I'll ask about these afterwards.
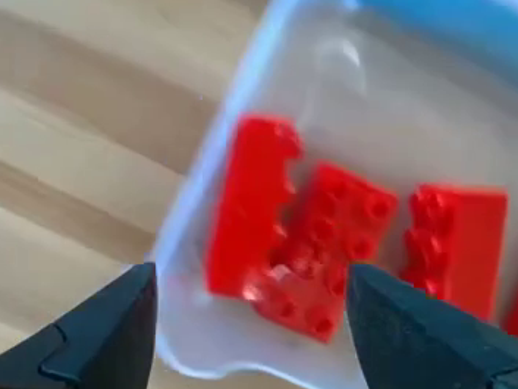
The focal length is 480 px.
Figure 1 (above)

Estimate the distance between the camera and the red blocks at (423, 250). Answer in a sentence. From the look of it, the red blocks at (423, 250) are 184mm from the camera.
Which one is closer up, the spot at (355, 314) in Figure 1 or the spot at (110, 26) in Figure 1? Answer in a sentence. Comparing the spot at (355, 314) in Figure 1 with the spot at (110, 26) in Figure 1, the nearer to the camera is the spot at (355, 314) in Figure 1.
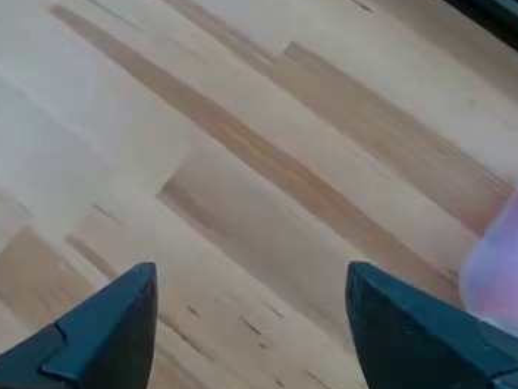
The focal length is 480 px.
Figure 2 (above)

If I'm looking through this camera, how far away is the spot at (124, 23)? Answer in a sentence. Seen from the camera, the spot at (124, 23) lies at a depth of 255mm.
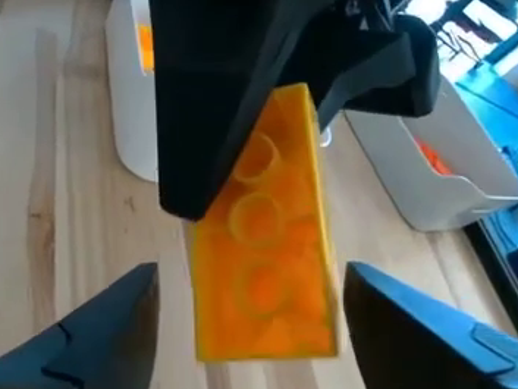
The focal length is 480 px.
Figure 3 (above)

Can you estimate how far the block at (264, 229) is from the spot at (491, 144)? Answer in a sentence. The spot at (491, 144) and the block at (264, 229) sit about 567mm from each other.
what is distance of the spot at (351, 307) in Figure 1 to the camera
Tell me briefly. The depth of the spot at (351, 307) in Figure 1 is 106mm.
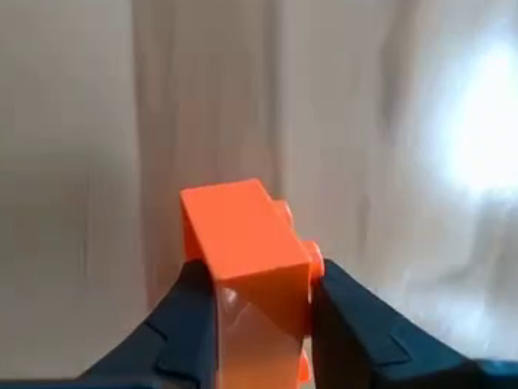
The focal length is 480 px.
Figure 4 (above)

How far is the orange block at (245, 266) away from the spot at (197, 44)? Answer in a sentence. The orange block at (245, 266) and the spot at (197, 44) sit about 57mm from each other.
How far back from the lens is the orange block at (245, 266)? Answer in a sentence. Seen from the camera, the orange block at (245, 266) lies at a depth of 90mm.
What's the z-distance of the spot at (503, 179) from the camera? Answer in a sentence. The distance between the lens and the spot at (503, 179) is 191mm.
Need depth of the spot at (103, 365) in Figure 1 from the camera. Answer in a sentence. The estimated depth of the spot at (103, 365) in Figure 1 from the camera is 65mm.
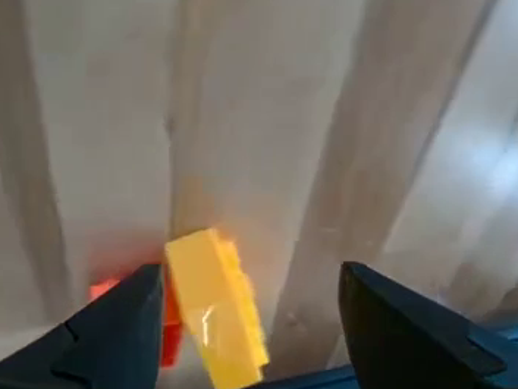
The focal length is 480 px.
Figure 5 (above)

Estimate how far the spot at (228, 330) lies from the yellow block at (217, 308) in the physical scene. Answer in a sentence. A string stretched from the yellow block at (217, 308) to the spot at (228, 330) would measure 9mm.
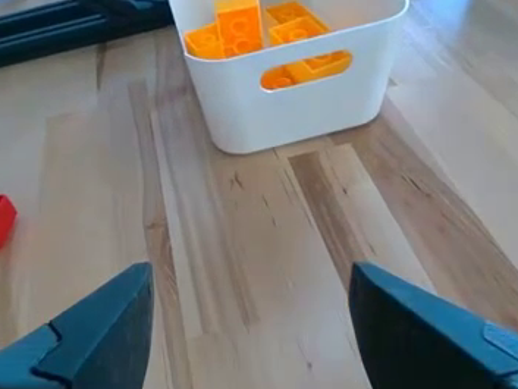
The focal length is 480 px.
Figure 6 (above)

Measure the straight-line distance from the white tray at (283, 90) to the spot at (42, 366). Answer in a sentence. A straight line from the white tray at (283, 90) to the spot at (42, 366) would be 257mm long.
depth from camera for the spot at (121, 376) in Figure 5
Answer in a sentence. The camera's distance to the spot at (121, 376) in Figure 5 comes out to 68mm.
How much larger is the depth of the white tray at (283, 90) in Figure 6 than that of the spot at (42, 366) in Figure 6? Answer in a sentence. From the camera, the white tray at (283, 90) in Figure 6 is more distant than the spot at (42, 366) in Figure 6 by 239mm.
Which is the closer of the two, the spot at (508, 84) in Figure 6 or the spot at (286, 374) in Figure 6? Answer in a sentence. Between the spot at (508, 84) in Figure 6 and the spot at (286, 374) in Figure 6, the lens is nearest to the spot at (286, 374) in Figure 6.
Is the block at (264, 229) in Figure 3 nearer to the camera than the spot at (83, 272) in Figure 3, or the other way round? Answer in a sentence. Looking at the spot at (83, 272) in Figure 3 and the block at (264, 229) in Figure 3, the camera sits closer to the block at (264, 229) in Figure 3.
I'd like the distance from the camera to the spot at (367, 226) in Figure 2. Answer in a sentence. From the look of it, the spot at (367, 226) in Figure 2 is 251mm from the camera.
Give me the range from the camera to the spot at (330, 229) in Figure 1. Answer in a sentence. From the lens, the spot at (330, 229) in Figure 1 is about 178mm away.
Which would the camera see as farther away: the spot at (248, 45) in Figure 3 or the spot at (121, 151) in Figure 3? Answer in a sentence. Between the spot at (121, 151) in Figure 3 and the spot at (248, 45) in Figure 3, the one that lies farther from the camera is the spot at (121, 151) in Figure 3.
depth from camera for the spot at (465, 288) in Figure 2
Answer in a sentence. The camera's distance to the spot at (465, 288) in Figure 2 comes out to 246mm.
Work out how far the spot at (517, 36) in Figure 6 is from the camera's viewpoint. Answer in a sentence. Seen from the camera, the spot at (517, 36) in Figure 6 lies at a depth of 398mm.
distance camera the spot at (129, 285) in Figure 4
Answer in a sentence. Relative to the camera, the spot at (129, 285) in Figure 4 sits at a depth of 124mm.
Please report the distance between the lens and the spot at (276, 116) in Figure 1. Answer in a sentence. The spot at (276, 116) in Figure 1 is at a depth of 203mm.
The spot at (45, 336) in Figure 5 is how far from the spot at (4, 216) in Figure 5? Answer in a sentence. The distance from the spot at (4, 216) in Figure 5 to the spot at (45, 336) in Figure 5 is 85mm.
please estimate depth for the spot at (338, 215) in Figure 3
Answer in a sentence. The camera depth at the spot at (338, 215) in Figure 3 is 452mm.
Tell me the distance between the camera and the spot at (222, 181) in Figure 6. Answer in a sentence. The distance between the lens and the spot at (222, 181) in Figure 6 is 317mm.
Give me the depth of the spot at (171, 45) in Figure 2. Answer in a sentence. From where the picture was taken, the spot at (171, 45) in Figure 2 is about 256mm away.
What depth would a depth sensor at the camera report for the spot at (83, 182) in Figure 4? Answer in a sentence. The range from the camera to the spot at (83, 182) in Figure 4 is 110mm.
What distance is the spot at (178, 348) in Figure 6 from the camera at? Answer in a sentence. Along the camera's viewing axis, the spot at (178, 348) in Figure 6 is 238mm out.
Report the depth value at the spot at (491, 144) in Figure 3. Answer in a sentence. The spot at (491, 144) in Figure 3 has a depth from the camera of 596mm.
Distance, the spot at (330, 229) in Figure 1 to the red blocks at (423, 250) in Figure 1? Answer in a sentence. The 3D distance between the spot at (330, 229) in Figure 1 and the red blocks at (423, 250) in Figure 1 comes to 36mm.
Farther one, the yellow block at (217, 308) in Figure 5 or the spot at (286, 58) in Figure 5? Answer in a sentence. Comparing the spot at (286, 58) in Figure 5 and the yellow block at (217, 308) in Figure 5, the more distant object is the yellow block at (217, 308) in Figure 5.
